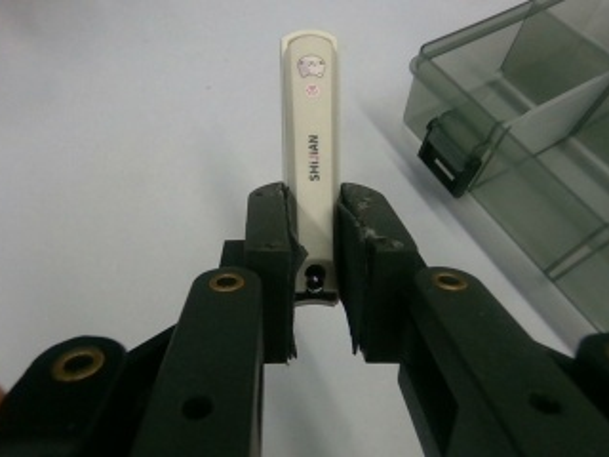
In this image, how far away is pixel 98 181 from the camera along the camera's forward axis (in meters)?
0.189

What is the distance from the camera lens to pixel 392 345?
82mm

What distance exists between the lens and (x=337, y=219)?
0.324ft

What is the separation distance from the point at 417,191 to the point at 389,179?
0.013 metres

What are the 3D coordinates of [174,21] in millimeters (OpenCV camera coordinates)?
(-79, -125, 244)

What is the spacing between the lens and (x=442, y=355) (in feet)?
0.207

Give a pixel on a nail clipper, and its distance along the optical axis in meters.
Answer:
[311, 143], 0.096 meters

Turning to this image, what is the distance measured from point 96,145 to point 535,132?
0.197 m

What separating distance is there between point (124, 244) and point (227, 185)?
0.169 ft

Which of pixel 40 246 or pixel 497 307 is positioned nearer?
pixel 497 307

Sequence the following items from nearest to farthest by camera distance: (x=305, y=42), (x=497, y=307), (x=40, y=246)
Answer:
(x=497, y=307), (x=305, y=42), (x=40, y=246)

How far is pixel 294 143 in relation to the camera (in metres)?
0.096

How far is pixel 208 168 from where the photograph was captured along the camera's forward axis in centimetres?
19.2

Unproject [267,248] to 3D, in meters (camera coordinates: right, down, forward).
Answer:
(-0.007, 0.004, 0.078)

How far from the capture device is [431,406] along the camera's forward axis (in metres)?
0.069

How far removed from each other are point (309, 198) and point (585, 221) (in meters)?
0.095

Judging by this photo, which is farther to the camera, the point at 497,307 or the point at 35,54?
the point at 35,54

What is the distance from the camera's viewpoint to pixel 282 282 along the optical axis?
79mm
